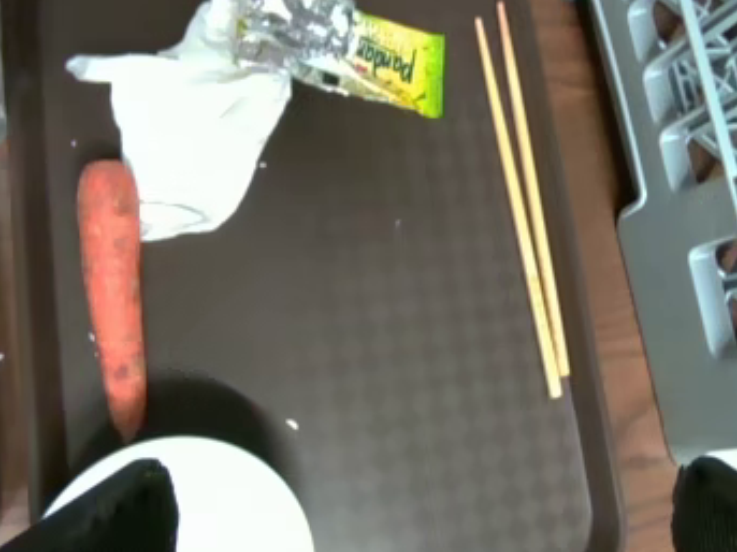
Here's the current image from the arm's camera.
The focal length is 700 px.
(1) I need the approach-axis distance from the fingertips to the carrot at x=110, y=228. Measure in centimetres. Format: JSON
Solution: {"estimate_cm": 23.4}
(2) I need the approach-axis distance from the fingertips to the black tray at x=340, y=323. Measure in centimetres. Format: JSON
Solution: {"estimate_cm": 25.6}
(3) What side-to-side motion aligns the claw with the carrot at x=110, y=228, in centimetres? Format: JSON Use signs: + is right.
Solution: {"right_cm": -15.3}
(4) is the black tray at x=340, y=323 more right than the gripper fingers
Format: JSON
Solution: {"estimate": false}
